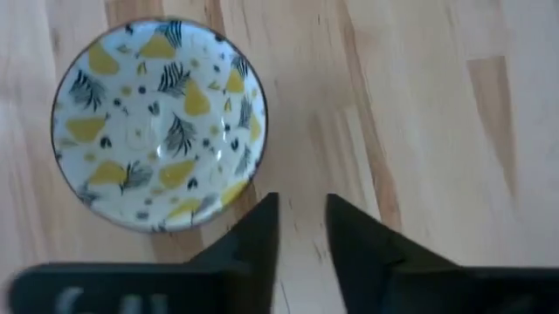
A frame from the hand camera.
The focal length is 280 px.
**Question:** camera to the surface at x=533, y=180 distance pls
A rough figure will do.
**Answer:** Roughly 21 cm

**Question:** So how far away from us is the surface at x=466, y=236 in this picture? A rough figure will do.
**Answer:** Roughly 21 cm

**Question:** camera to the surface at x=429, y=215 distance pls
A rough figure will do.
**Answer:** Roughly 21 cm

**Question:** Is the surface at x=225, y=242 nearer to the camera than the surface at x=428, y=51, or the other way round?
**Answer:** The surface at x=225, y=242

